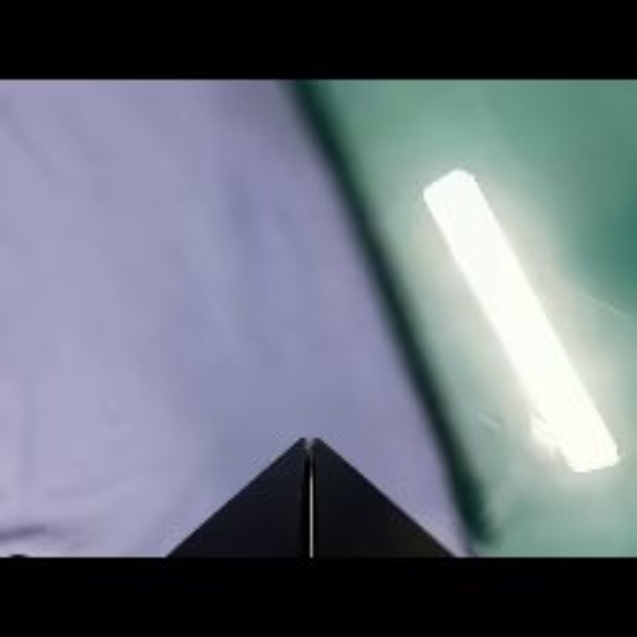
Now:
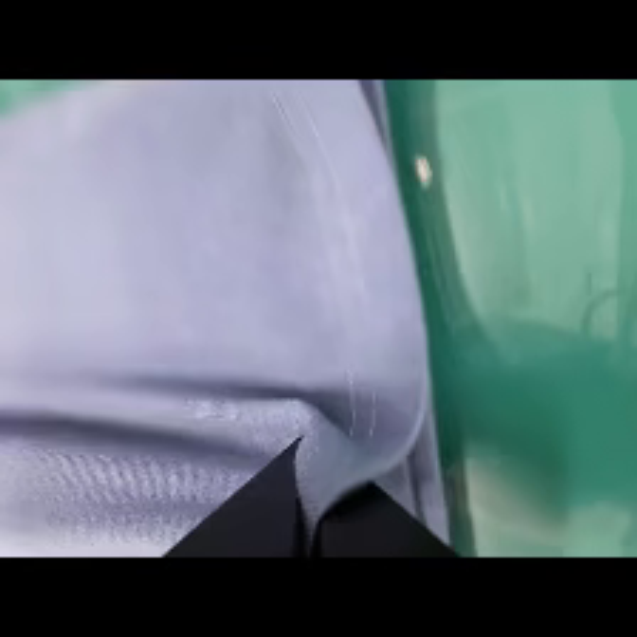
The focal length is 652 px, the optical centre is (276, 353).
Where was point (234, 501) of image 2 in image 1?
on the gripper
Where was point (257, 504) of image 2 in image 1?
on the gripper
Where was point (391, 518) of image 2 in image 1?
on the gripper
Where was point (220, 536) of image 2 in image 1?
on the gripper
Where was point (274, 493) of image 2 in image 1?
on the gripper
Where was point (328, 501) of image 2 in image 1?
on the gripper
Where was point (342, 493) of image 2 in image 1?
on the gripper
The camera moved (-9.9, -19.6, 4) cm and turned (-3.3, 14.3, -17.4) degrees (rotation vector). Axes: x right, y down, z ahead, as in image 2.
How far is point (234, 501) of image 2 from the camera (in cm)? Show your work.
Match in image 1: it moves with the camera, so can't triangulate
Estimated depth: about 12.5 cm
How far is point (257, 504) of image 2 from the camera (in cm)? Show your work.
Match in image 1: it moves with the camera, so can't triangulate
Estimated depth: about 12.4 cm
